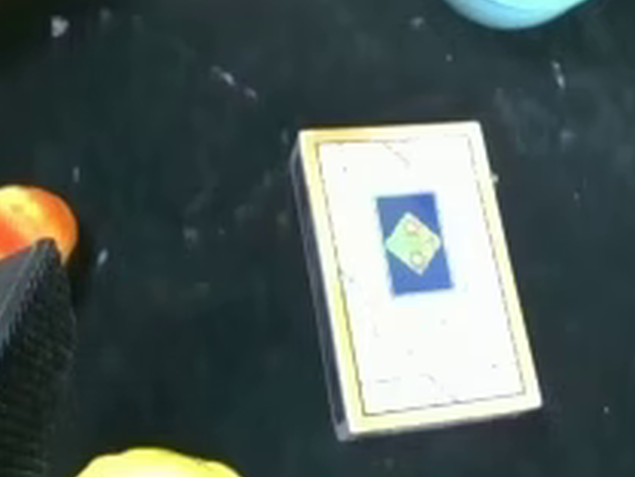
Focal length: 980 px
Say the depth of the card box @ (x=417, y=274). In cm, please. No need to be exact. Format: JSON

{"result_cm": 30}

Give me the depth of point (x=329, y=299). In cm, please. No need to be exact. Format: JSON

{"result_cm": 30}

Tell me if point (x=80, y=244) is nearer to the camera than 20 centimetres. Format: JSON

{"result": false}

